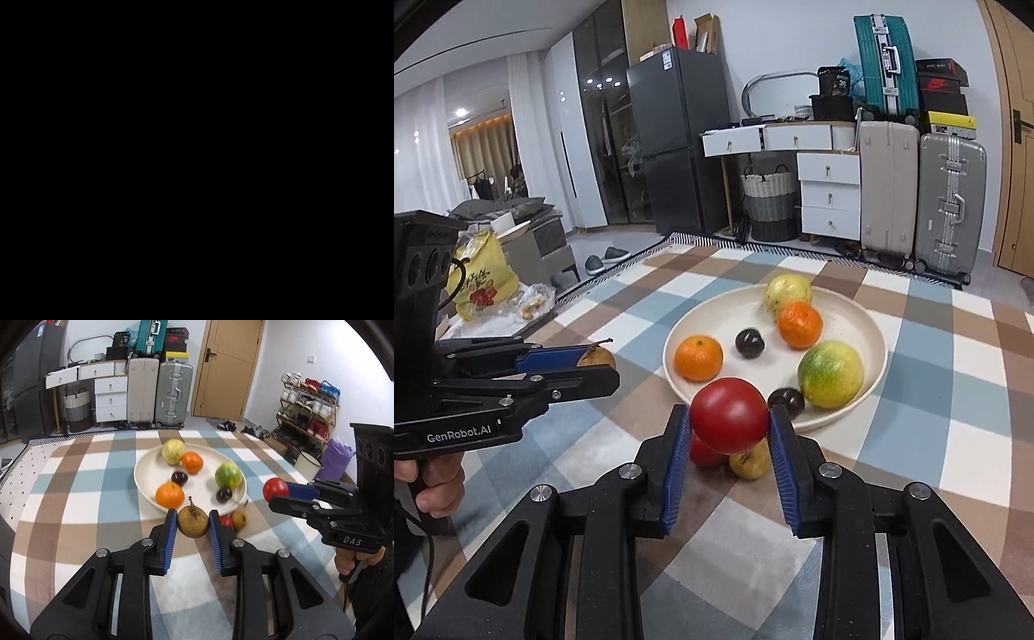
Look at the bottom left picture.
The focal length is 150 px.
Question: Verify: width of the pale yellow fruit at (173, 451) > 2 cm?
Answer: Yes

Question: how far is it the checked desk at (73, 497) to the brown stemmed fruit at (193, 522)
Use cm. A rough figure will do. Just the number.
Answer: 26

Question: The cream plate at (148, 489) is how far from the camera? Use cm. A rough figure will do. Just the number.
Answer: 27

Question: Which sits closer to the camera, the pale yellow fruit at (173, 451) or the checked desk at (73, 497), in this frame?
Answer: checked desk

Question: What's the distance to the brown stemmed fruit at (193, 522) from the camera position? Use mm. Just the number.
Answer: 117

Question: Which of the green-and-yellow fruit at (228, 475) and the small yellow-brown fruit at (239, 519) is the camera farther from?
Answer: green-and-yellow fruit

